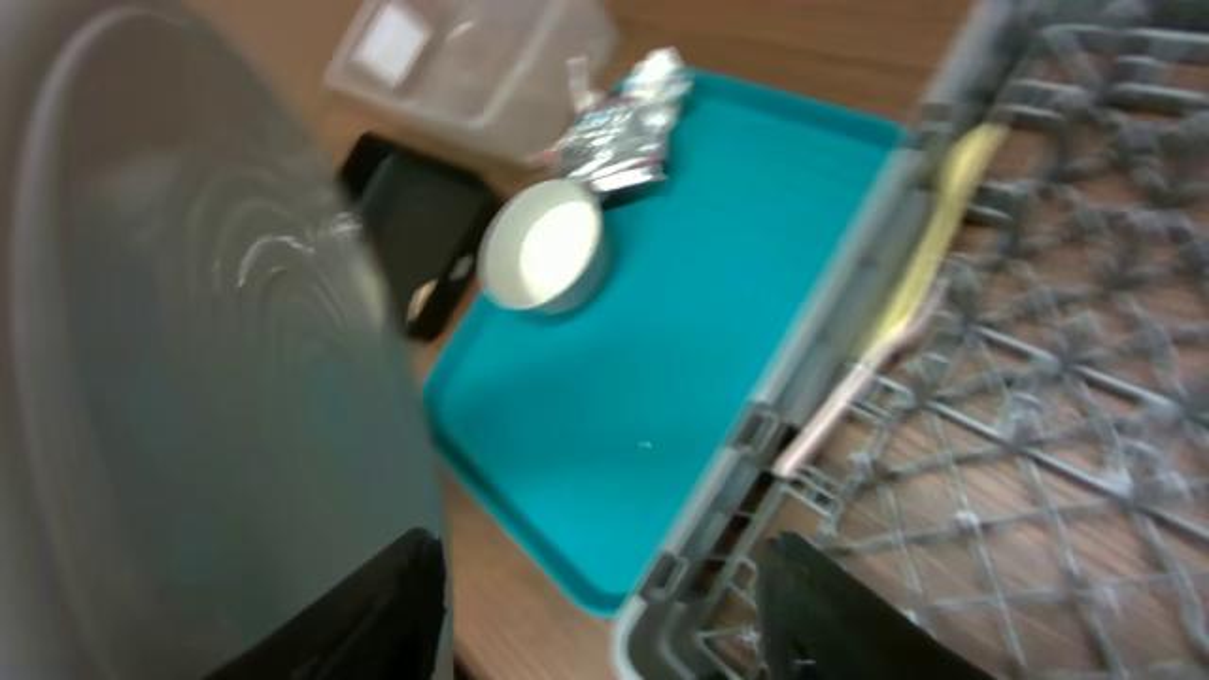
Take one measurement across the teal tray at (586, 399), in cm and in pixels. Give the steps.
Actual size ≈ 41.5 cm
Edges: (505, 526), (768, 89)
Size in the image = √((768 - 505)² + (526 - 89)²) = 510 px
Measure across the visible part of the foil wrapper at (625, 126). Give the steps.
Actual size ≈ 13.1 cm
Edges: (594, 191), (665, 48)
Size in the image = √((665 - 594)² + (191 - 48)²) = 160 px
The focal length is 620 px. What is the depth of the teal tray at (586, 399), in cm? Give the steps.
Depth = focal length · actual size / size in the image = 620 · 41.5 / 510 = 50.5 cm
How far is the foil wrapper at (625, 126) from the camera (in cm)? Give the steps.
Depth = focal length · actual size / size in the image = 620 · 13.1 / 160 = 50.8 cm
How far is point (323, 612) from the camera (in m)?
0.065
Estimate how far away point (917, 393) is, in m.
0.369
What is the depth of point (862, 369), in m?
0.369
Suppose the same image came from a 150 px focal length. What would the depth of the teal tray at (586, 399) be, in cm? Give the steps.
Depth = focal length · actual size / size in the image = 150 · 41.5 / 510 = 12.2 cm
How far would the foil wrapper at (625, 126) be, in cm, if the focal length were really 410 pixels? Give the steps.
Depth = focal length · actual size / size in the image = 410 · 13.1 / 160 = 33.6 cm
